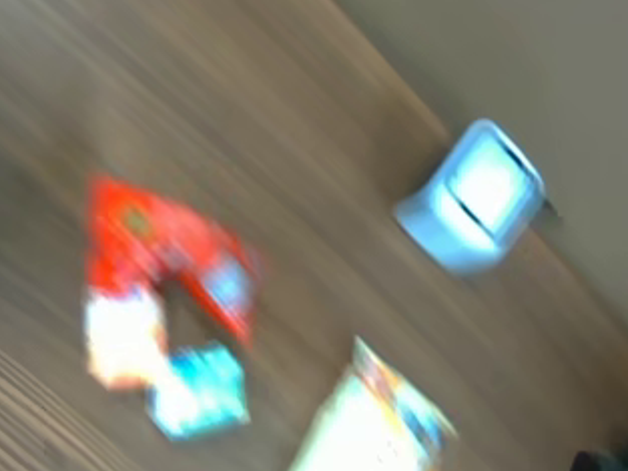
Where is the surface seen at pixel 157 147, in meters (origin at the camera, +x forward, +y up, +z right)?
(0.573, 0.079, -0.140)

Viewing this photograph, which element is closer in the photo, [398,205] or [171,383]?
[171,383]

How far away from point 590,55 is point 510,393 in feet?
1.202

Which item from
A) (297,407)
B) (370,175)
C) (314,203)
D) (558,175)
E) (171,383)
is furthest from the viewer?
(558,175)

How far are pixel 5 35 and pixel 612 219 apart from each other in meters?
0.670

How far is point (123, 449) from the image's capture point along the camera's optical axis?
1.641ft

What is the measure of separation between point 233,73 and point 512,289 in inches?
16.23

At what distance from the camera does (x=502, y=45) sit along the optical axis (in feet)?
2.266

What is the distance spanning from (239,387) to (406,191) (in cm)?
29.5

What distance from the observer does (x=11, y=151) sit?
499mm

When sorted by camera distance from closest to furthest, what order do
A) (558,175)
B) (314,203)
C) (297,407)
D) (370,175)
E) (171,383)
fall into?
(171,383) < (297,407) < (314,203) < (370,175) < (558,175)

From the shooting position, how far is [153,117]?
1.892ft

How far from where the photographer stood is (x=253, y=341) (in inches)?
23.09

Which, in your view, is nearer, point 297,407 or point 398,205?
point 297,407

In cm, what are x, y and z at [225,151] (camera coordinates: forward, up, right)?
(61.2, 7.9, -8.4)

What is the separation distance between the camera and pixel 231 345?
22.58 inches

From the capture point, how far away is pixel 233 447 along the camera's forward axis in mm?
555

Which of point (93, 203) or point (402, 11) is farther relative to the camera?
point (402, 11)

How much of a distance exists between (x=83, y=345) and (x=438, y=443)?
1.255 ft

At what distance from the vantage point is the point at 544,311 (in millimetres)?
817

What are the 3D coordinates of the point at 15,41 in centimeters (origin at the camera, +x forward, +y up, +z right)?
(51.9, 16.2, -24.8)

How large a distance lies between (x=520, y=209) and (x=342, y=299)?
21.5cm

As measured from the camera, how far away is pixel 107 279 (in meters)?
0.498
